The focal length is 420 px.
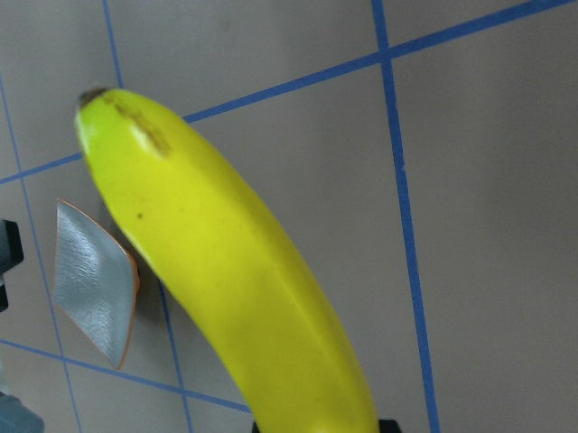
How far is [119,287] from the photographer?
0.563 metres

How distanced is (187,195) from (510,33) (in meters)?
0.288

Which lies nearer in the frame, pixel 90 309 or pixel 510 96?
pixel 510 96

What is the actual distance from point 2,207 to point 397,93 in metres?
0.776

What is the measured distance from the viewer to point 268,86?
1.346 ft

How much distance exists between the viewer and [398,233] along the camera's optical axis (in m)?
0.377

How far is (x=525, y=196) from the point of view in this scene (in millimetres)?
315

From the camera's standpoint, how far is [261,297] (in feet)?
0.363

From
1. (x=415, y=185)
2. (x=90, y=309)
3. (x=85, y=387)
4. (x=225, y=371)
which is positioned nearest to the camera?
(x=415, y=185)

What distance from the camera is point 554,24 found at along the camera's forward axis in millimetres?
280

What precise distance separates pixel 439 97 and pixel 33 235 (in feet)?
2.375

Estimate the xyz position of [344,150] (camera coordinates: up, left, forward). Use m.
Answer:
(0.060, -0.051, 0.384)

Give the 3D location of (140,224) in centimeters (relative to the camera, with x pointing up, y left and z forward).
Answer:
(-0.3, 4.1, 11.4)

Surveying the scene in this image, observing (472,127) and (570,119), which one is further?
(472,127)

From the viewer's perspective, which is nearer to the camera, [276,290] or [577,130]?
[276,290]

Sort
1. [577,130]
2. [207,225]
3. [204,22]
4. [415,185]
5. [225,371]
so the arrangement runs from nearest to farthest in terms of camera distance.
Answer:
[207,225]
[577,130]
[415,185]
[204,22]
[225,371]

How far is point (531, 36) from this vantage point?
0.947 ft

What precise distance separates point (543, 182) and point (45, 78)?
645mm

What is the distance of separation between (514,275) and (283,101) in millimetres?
256

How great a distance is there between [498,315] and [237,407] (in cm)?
36.6

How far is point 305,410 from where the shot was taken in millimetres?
113

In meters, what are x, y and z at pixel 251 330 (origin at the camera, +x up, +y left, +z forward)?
(-0.031, 0.010, 0.112)

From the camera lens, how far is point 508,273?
33.6 cm
